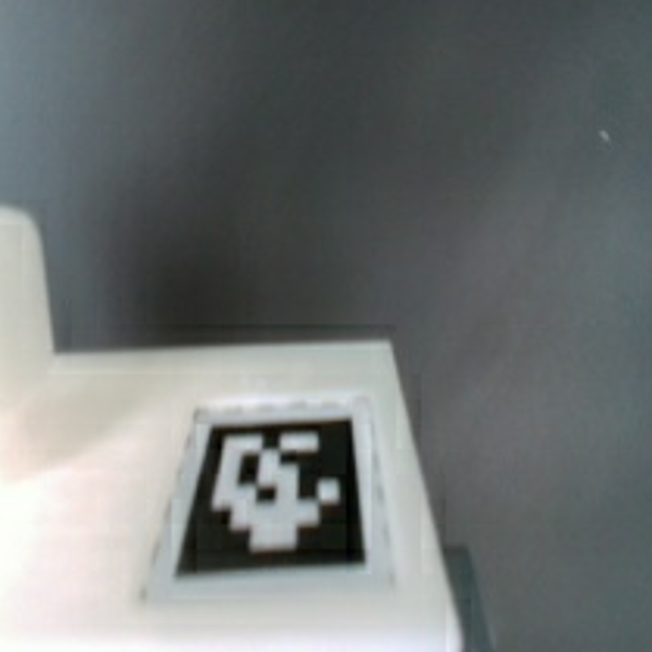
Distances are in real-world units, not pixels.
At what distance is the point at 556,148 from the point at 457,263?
0.03 meters

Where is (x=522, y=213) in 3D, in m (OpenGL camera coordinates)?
(0.057, 0.018, -0.144)

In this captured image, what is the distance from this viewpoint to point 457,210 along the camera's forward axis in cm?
14.2

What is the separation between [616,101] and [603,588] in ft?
0.31

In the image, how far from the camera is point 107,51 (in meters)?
0.13

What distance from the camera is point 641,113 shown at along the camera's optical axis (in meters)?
0.14

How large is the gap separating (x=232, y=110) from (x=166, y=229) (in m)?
0.03

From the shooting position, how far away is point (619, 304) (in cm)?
15.2

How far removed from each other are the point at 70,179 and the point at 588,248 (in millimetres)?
147

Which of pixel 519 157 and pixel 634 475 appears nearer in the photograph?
pixel 519 157

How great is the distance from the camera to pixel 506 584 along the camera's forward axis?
6.59 inches

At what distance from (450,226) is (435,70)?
0.083ft

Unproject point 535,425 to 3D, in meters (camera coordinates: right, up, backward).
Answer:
(0.066, -0.018, -0.157)

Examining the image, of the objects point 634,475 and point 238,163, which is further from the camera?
point 634,475

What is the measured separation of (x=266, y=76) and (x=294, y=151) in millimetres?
13

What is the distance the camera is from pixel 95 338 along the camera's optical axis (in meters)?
0.14

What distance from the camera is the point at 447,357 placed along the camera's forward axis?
15.0 cm

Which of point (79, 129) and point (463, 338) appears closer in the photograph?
point (79, 129)

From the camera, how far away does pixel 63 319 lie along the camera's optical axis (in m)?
0.14

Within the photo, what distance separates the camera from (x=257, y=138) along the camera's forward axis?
0.13 metres

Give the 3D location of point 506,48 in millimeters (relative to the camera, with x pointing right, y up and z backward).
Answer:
(49, 43, -135)
